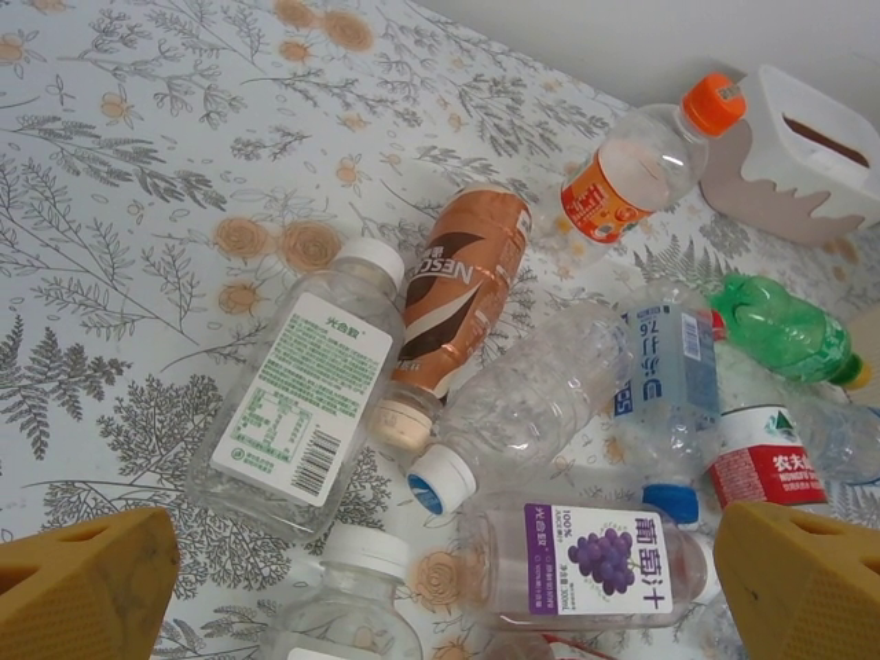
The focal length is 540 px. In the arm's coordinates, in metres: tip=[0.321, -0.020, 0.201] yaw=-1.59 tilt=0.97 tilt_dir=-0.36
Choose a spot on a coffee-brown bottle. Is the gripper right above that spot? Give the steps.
Coffee-brown bottle: at (461, 289)
Where the gripper would land: (271, 569)
Gap right in the image ≈ 0.078 m
Gap up in the image ≈ 0.141 m
Image right, in the arm's axes = (cos(yaw), sin(yaw)) = (cos(-1.59), sin(-1.59)) = (-0.019, -1.000)
Image up, in the arm's axes = (-sin(yaw), cos(yaw)) = (1.000, -0.019)
Move = gap right * image right + gap up * image up = 0.078 * (-0.019, -1.000) + 0.141 * (1.000, -0.019) = (0.140, -0.081) m
New position = tip + move = (0.321, -0.020) + (0.140, -0.081) = (0.461, -0.101) m
Length of the move = sqrt(0.140^2 + (-0.081)^2) = 0.162 m
Lined up (within 0.02 m)? 0.162 >= 0.02, so no
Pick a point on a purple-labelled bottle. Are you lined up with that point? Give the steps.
Purple-labelled bottle: at (591, 557)
Where the gripper would land: (271, 569)
Gap right in the image ≈ 0.159 m
Gap up in the image ≈ 0.005 m
Image right, in the arm's axes = (cos(yaw), sin(yaw)) = (cos(-1.59), sin(-1.59)) = (-0.019, -1.000)
Image up, in the arm's axes = (-sin(yaw), cos(yaw)) = (1.000, -0.019)
Move = gap right * image right + gap up * image up = 0.159 * (-0.019, -1.000) + 0.005 * (1.000, -0.019) = (0.002, -0.159) m
New position = tip + move = (0.321, -0.020) + (0.002, -0.159) = (0.323, -0.179) m
Length of the move = sqrt(0.002^2 + (-0.159)^2) = 0.159 m
Lined up (within 0.02 m)? 0.159 >= 0.02, so no
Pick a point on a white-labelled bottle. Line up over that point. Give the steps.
White-labelled bottle: at (304, 399)
Where the gripper would land: (271, 569)
Gap right in the image ≈ 0.001 m
Gap up in the image ≈ 0.072 m
Image right, in the arm's axes = (cos(yaw), sin(yaw)) = (cos(-1.59), sin(-1.59)) = (-0.019, -1.000)
Image up, in the arm's axes = (-sin(yaw), cos(yaw)) = (1.000, -0.019)
Move = gap right * image right + gap up * image up = 0.001 * (-0.019, -1.000) + 0.072 * (1.000, -0.019) = (0.072, -0.002) m
New position = tip + move = (0.321, -0.020) + (0.072, -0.002) = (0.393, -0.022) m
Length of the move = sqrt(0.072^2 + (-0.002)^2) = 0.072 m
Already lined up (within 0.02 m)? 0.072 >= 0.02, so no
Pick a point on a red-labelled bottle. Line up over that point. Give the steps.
Red-labelled bottle: at (763, 472)
Where the gripper would land: (271, 569)
Gap right in the image ≈ 0.291 m
Gap up in the image ≈ 0.055 m
Image right, in the arm's axes = (cos(yaw), sin(yaw)) = (cos(-1.59), sin(-1.59)) = (-0.019, -1.000)
Image up, in the arm's axes = (-sin(yaw), cos(yaw)) = (1.000, -0.019)
Move = gap right * image right + gap up * image up = 0.291 * (-0.019, -1.000) + 0.055 * (1.000, -0.019) = (0.049, -0.292) m
New position = tip + move = (0.321, -0.020) + (0.049, -0.292) = (0.370, -0.312) m
Length of the move = sqrt(0.049^2 + (-0.292)^2) = 0.296 m
Already lined up (within 0.02 m)? 0.296 >= 0.02, so no
